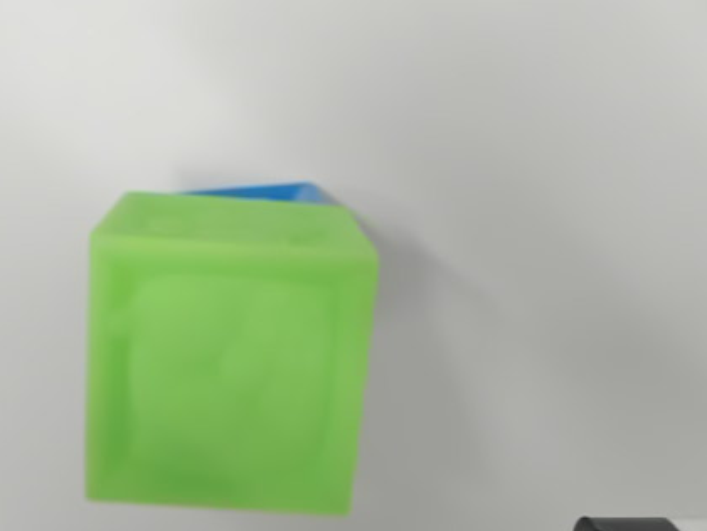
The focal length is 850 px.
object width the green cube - 53 mm.
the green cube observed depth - 161 mm.
